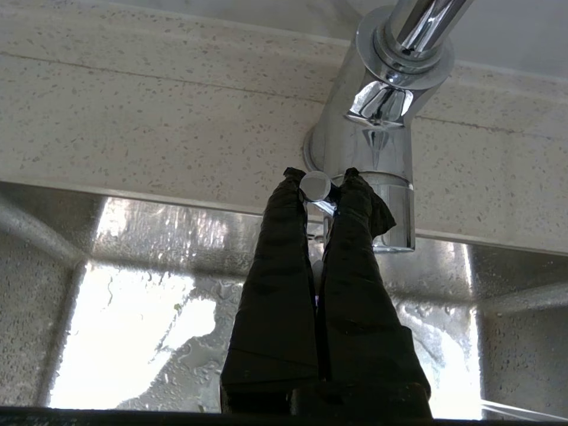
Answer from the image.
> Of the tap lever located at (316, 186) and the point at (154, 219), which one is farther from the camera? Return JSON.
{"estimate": "point at (154, 219)"}
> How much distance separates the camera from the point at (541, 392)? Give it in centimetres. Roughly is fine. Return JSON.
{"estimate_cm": 41}
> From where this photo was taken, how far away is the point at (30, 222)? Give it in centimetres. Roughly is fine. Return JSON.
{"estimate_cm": 30}
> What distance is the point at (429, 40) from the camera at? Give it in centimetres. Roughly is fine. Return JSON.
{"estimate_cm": 17}
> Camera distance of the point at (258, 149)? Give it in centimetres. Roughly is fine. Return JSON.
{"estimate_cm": 28}
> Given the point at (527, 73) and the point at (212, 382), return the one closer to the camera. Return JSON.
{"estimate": "point at (527, 73)"}
